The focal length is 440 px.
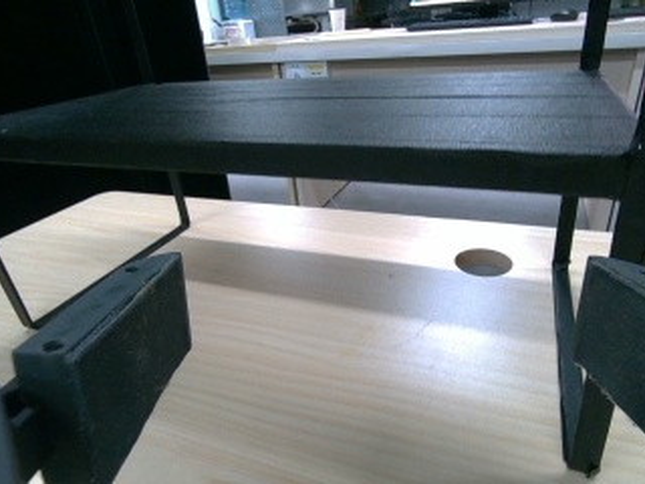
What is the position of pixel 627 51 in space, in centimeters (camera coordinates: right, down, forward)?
(77.1, -48.1, 107.0)

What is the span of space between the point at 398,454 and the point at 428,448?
17mm

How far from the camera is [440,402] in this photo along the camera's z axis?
0.849ft

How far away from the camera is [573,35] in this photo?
1089 mm

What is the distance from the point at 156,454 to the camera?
245mm

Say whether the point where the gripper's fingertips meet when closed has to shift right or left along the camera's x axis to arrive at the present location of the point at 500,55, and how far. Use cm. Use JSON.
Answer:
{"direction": "right", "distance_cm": 47.8}

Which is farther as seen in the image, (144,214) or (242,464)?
(144,214)

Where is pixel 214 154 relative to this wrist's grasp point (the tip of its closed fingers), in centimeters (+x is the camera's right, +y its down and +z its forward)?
(-5.6, -4.2, 6.5)

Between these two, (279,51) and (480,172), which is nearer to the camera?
(480,172)

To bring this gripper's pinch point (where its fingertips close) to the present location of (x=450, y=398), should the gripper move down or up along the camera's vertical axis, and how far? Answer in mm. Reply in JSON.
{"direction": "down", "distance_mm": 87}

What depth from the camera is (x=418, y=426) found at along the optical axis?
9.69 inches

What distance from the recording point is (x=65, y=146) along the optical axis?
8.27 inches

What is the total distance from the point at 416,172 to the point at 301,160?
4.3cm

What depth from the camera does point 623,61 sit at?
42.72 inches

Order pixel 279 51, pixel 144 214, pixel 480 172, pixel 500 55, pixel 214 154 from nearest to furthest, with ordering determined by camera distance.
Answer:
pixel 480 172 < pixel 214 154 < pixel 144 214 < pixel 500 55 < pixel 279 51

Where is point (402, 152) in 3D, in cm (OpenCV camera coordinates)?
(2.6, -3.0, 14.4)

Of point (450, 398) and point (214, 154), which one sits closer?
point (214, 154)

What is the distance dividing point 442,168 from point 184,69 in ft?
4.795

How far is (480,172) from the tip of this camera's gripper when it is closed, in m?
0.053

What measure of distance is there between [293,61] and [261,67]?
132mm

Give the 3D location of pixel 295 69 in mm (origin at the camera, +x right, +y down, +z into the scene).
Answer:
(-89, -572, 1457)

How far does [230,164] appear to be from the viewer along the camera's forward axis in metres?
0.175

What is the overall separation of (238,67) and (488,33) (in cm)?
83.2

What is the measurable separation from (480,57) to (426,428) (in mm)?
1210

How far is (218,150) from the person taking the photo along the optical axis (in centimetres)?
17.5

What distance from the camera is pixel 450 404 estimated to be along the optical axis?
10.09 inches

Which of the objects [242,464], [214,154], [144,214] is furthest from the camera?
[144,214]
